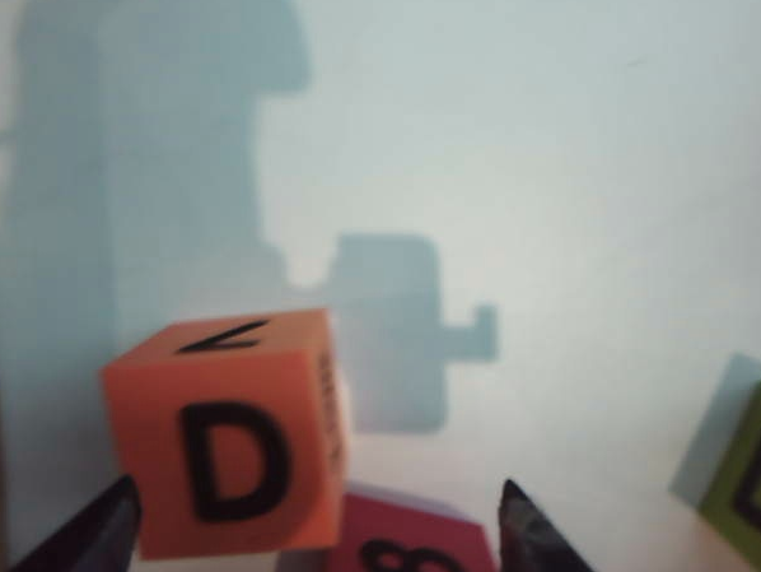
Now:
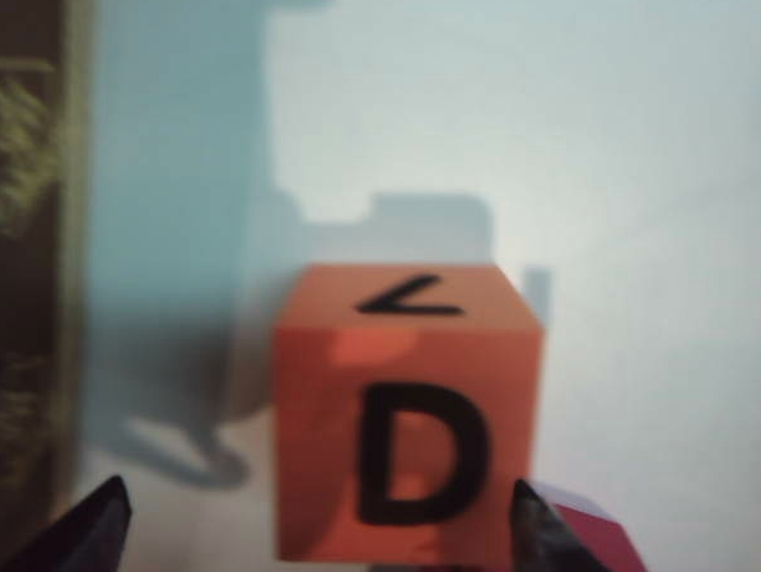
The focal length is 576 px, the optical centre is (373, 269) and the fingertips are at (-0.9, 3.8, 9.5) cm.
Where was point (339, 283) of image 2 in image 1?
[182, 334]
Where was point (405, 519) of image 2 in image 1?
[235, 514]
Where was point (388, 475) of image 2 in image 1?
[213, 480]
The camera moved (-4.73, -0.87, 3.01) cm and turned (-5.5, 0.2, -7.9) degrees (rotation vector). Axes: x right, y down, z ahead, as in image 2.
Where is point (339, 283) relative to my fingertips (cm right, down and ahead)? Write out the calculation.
Match in image 1: (182, 334)
Lens distortion: small
Without the rotation = (182, 334) rotated by (5.5, -0.2, 7.9) degrees = (177, 252)
Shift in x = 177 - 339 = -162 px
Pixels from centre = 177 - 373 = -196 px
Depth = (focal length · move right - pixels from centre · move ahead) / shift = (576 · (-4.73) - (-196) · 3.01) / (-162) = (-2724.48 - (-589.96)) / (-162) = -2134.52 / (-162) = 13.2 cm
Right of the camera = (x - centre x) · depth / focal length = (339 - 373) · 13.2 / 576 = -0.8 cm
Down from the camera = (y - centre y) · depth / focal length = (283 - 269) · 13.2 / 576 = 0.3 cm
From the fingertips = (right, down, depth) - fingertips = (-0.8, 0.3, 13.2) - (-0.9, 3.8, 9.5) = (0.1, -3.5, 3.7) cm
Between the fingers? no
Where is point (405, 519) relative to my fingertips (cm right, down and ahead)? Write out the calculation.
Match in image 1: (235, 514)
Lens distortion: small
Without the rotation = (235, 514) rotated by (5.5, -0.2, 7.9) degrees = (210, 431)
Shift in x = 210 - 405 = -195 px
Pixels from centre = 210 - 373 = -163 px
Depth = (focal length · move right - pixels from centre · move ahead) / shift = (576 · (-4.73) - (-163) · 3.01) / (-195) = (-2724.48 - (-490.63)) / (-195) = -2233.85 / (-195) = 11.5 cm
Right of the camera = (x - centre x) · depth / focal length = (405 - 373) · 11.5 / 576 = 0.6 cm
Down from the camera = (y - centre y) · depth / focal length = (519 - 269) · 11.5 / 576 = 5.0 cm
From the fingertips = (right, down, depth) - fingertips = (0.6, 5.0, 11.5) - (-0.9, 3.8, 9.5) = (1.5, 1.2, 2.0) cm
Between the fingers? no
